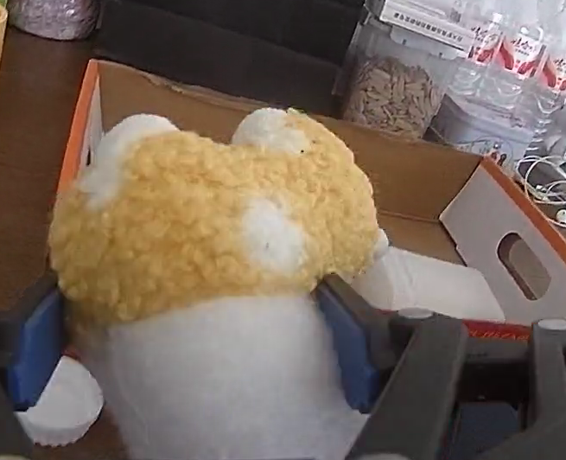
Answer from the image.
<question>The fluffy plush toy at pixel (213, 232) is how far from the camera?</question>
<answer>Depth: 12.4 centimetres.</answer>
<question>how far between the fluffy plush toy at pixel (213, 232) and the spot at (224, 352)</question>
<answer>About 2.3 centimetres.</answer>
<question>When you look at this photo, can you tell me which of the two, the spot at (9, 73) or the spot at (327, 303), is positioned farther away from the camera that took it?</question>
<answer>The spot at (9, 73), by depth.</answer>
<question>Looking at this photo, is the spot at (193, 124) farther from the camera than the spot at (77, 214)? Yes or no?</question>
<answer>Yes</answer>
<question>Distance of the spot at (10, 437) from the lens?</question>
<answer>It's roughly 6.7 centimetres from the lens.</answer>
